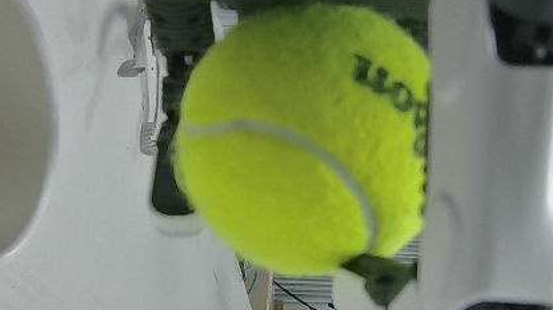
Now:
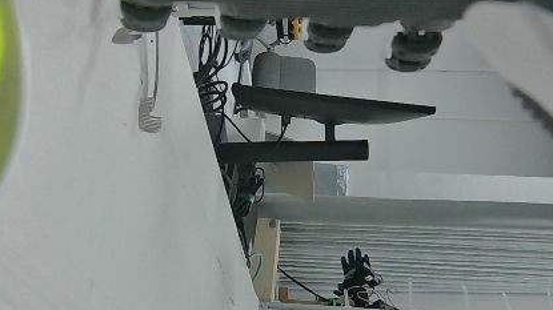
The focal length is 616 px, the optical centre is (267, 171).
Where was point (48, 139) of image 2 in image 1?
[58, 166]
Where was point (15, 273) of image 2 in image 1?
[29, 292]
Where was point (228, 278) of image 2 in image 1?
[224, 292]
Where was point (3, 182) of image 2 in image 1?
[35, 218]
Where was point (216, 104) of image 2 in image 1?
hidden
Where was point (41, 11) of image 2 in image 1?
[53, 49]
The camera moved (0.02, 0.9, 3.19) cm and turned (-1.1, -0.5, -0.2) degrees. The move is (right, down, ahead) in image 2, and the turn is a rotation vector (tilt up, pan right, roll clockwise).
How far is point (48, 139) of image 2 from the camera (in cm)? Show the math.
Same point in image 1: (58, 166)
Lens distortion: small
Corrected for the turn = (58, 166) rotated by (1.1, 0.5, 0.2) degrees = (64, 153)
Shift in x = 64 - 48 = 16 px
Pixels from centre = 64 - 267 = -203 px
Depth = (focal length * move right - pixels from centre * move ahead) / shift = (616 * 0.02 - (-203) * 3.19) / 16 = (12.32 - (-647.57)) / 16 = 659.89 / 16 = 41.2 cm
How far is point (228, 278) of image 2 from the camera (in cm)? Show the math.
Same point in image 1: (224, 292)
Lens distortion: small
Corrected for the turn = (224, 292) rotated by (1.1, 0.5, 0.2) degrees = (229, 280)
Shift in y = 280 - 278 = 2 px, too small to triangulate
Estimated depth: about 115.4 cm
